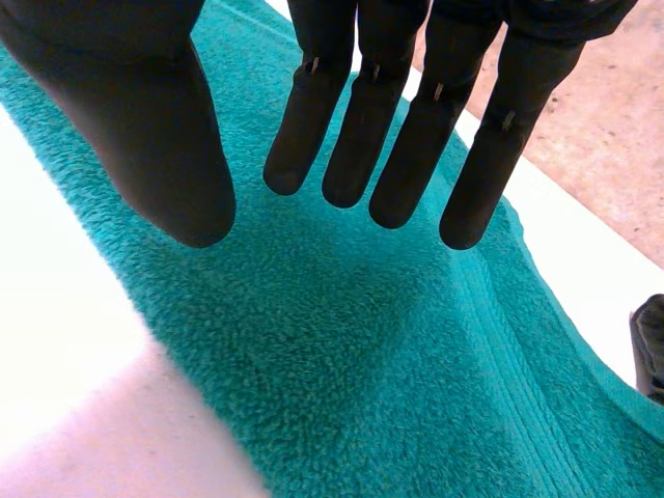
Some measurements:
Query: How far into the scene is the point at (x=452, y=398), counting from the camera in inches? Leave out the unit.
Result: 6.7
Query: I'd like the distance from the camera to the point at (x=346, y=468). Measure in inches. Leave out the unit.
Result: 5.1
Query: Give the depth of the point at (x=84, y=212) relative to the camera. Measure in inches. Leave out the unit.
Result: 5.6
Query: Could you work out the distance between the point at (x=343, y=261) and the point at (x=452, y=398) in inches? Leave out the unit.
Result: 3.0
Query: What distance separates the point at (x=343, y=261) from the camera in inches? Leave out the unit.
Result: 7.6
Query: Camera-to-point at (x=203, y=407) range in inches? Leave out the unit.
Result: 4.8
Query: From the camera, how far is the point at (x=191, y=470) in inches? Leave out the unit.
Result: 4.4
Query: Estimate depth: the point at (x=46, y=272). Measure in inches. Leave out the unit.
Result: 5.0
